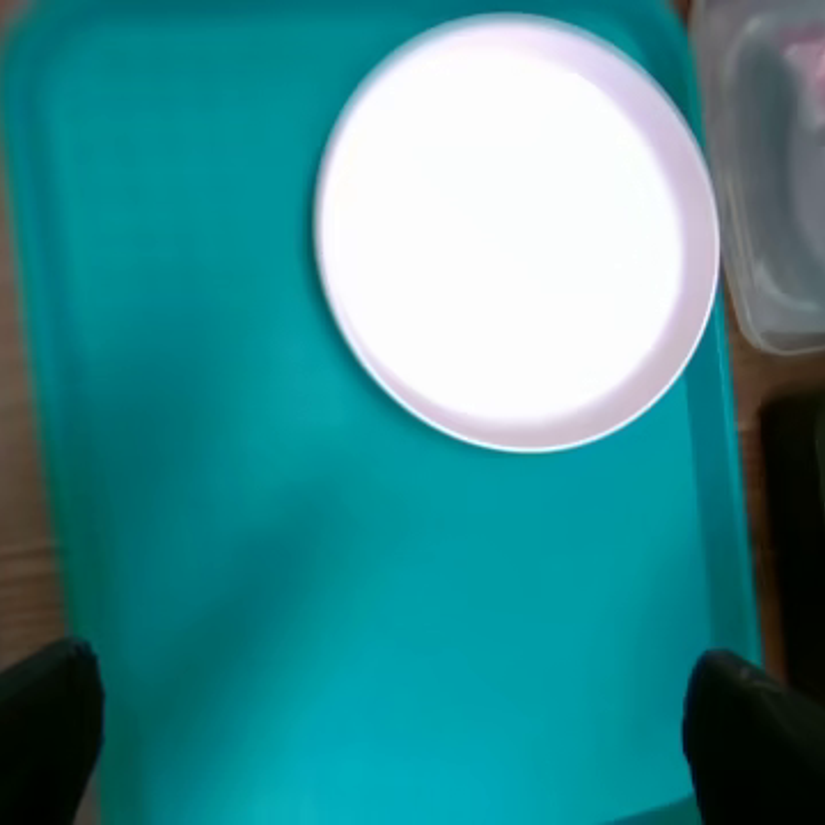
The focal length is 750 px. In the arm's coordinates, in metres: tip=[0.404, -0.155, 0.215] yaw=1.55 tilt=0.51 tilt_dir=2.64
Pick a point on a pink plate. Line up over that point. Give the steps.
Pink plate: pixel (519, 248)
Spot straight below the gripper: (259, 488)
Gap right in the picture: about 0.114 m
Gap up in the picture: about 0.106 m
Picture right, in the arm's axes = (cos(yaw), sin(yaw)) = (cos(1.55), sin(1.55)) = (0.021, 1.000)
Picture up, in the arm's axes = (-sin(yaw), cos(yaw)) = (-1.000, 0.021)
Move = gap right * picture right + gap up * picture up = 0.114 * (0.021, 1.000) + 0.106 * (-1.000, 0.021) = (-0.104, 0.116) m
Target = tip + move = (0.404, -0.155) + (-0.104, 0.116) = (0.300, -0.039) m
Length of the move = sqrt((-0.104)^2 + 0.116^2) = 0.156 m
Lined up already (within 0.02 m)? 0.156 >= 0.02, so no
